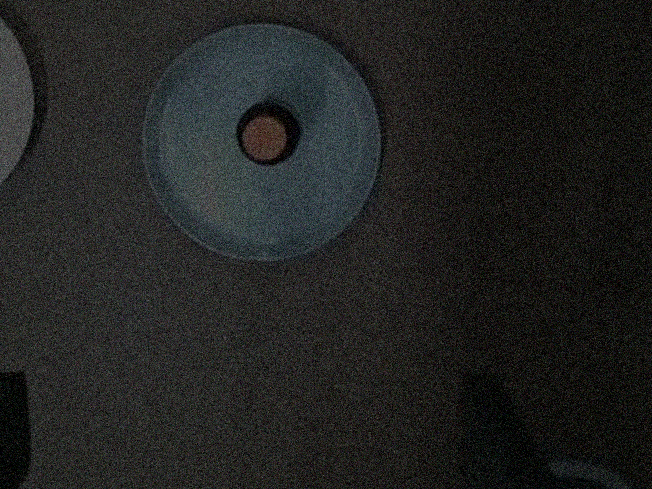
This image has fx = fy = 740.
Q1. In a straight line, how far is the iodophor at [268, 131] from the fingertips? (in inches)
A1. 13 in

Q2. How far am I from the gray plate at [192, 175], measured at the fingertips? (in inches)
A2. 17 in

